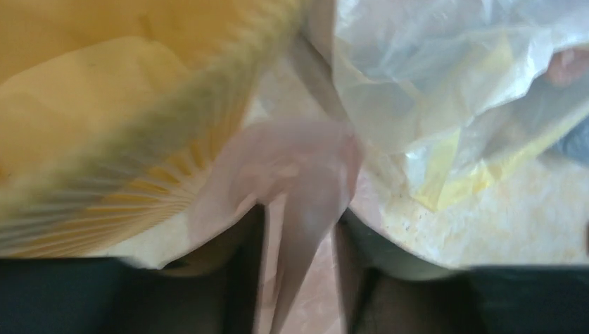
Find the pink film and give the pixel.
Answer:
[292,167]

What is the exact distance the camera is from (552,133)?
1.137ft

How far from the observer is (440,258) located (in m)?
0.383

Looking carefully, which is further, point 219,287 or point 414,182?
point 414,182

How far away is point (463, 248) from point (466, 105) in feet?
0.924

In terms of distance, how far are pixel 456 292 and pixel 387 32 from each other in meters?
0.221

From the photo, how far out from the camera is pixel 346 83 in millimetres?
277

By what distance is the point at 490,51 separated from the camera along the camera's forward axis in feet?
0.568

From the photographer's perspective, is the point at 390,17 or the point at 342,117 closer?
the point at 390,17

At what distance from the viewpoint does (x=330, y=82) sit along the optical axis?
0.384m

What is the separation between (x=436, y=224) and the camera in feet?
1.276

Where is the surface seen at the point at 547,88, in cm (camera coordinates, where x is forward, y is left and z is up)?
(34.5, -29.6, 9.2)

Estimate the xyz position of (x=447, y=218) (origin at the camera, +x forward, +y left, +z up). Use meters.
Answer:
(0.394, -0.202, -0.067)

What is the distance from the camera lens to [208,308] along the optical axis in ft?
0.201

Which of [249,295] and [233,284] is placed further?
[249,295]

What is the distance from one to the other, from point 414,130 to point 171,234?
10.08 inches

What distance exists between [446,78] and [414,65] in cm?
2.7

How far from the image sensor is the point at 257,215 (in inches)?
4.84
